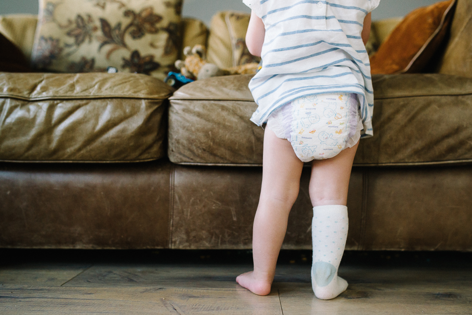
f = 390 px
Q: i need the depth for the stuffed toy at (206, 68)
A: 0.978 m.
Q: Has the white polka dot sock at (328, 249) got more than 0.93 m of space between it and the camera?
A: No.
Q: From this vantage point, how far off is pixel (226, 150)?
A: 0.776 m.
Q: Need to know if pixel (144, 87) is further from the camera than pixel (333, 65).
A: Yes.
